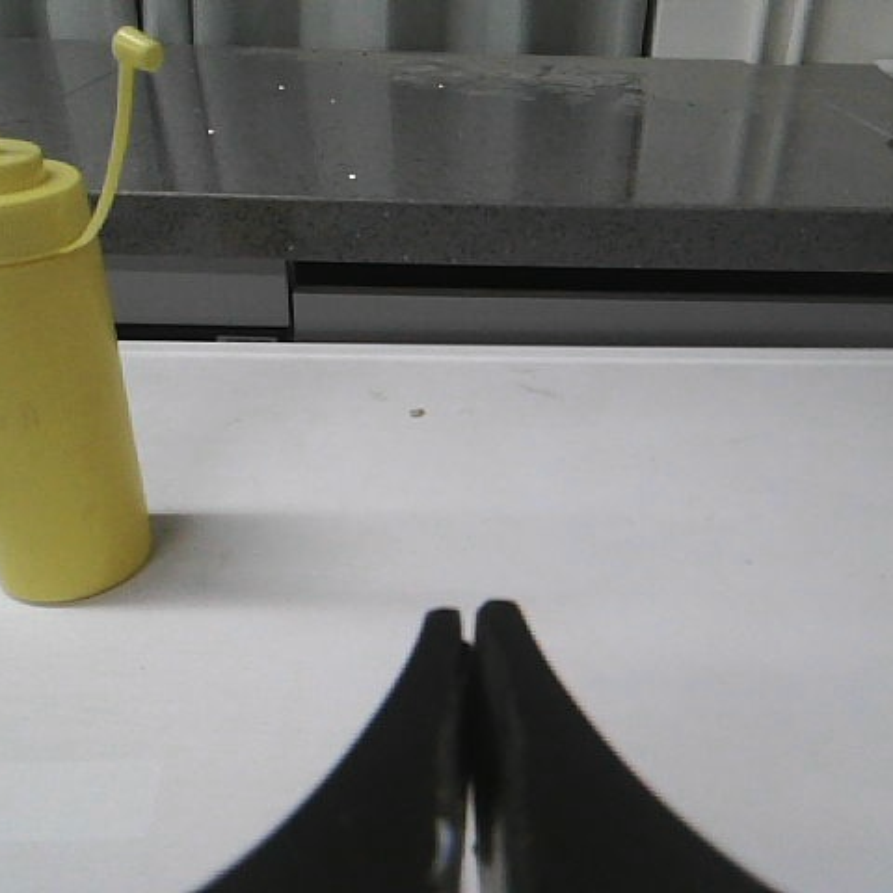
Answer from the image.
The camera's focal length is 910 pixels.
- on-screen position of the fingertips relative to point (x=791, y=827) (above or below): Above.
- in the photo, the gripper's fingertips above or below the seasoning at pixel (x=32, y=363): Below.
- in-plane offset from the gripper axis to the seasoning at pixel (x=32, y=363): 6.1 in left and 0.8 in down.
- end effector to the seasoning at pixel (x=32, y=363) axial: 8.1 in.
